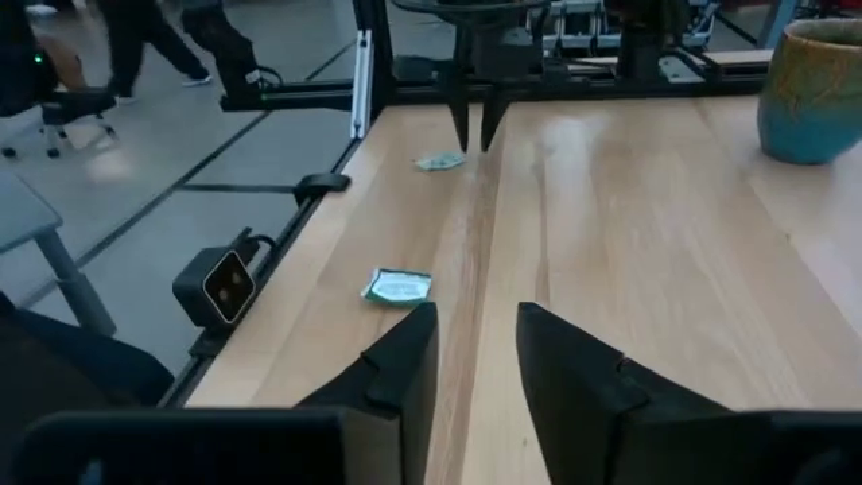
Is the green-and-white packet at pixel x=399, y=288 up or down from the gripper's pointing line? down
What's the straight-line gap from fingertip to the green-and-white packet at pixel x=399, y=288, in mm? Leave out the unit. 233
